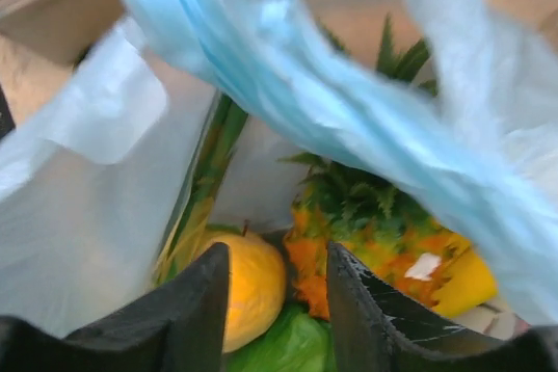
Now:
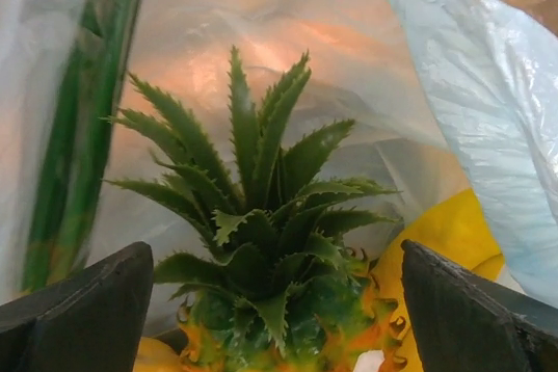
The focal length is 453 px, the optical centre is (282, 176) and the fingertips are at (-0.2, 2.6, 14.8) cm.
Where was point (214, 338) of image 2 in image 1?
[322, 218]
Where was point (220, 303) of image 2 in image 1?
[330, 197]
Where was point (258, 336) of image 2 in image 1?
[360, 218]
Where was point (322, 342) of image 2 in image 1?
[402, 233]
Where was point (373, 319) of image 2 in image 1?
[437, 231]
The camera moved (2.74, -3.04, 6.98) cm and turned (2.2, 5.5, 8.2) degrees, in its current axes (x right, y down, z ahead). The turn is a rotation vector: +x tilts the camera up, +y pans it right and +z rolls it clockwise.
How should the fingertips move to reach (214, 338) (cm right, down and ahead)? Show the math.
Match in image 1: (322, 218)
Lens distortion: small
With the camera's turn undone = (322, 218) rotated by (-2.2, -5.5, -8.2) degrees = (285, 232)
Disparity in y = 232 − 338 = -106 px
Pixels from centre = 232 − 176 = 56 px
Depth = (focal length × move down − pixels from centre × move ahead) / disparity = (453 × (-3.04) − 56 × 6.98) / (-106) = (-1377.12 − 390.88) / (-106) = -1768 / (-106) = 16.7 cm
Right of the camera = (x − centre x) × depth / focal length = (214 − 282) × 16.7 / 453 = -2.5 cm
Down from the camera = (y − centre y) × depth / focal length = (338 − 176) × 16.7 / 453 = 6.0 cm
From the fingertips = (right, down, depth) − fingertips = (-2.5, 6.0, 16.7) − (-0.2, 2.6, 14.8) = (-2.3, 3.4, 1.9) cm
Between the fingers? no
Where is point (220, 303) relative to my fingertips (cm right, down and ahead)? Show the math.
Match in image 1: (330, 197)
Lens distortion: small
With the camera's turn undone = (330, 197) rotated by (-2.2, -5.5, -8.2) degrees = (290, 210)
Disparity in y = 210 − 303 = -93 px
Pixels from centre = 210 − 176 = 34 px
Depth = (focal length × move down − pixels from centre × move ahead) / disparity = (453 × (-3.04) − 34 × 6.98) / (-93) = (-1377.12 − 237.32) / (-93) = -1614.44 / (-93) = 17.4 cm
Right of the camera = (x − centre x) × depth / focal length = (220 − 282) × 17.4 / 453 = -2.4 cm
Down from the camera = (y − centre y) × depth / focal length = (303 − 176) × 17.4 / 453 = 4.9 cm
From the fingertips = (right, down, depth) − fingertips = (-2.4, 4.9, 17.4) − (-0.2, 2.6, 14.8) = (-2.2, 2.3, 2.6) cm
Between the fingers? no
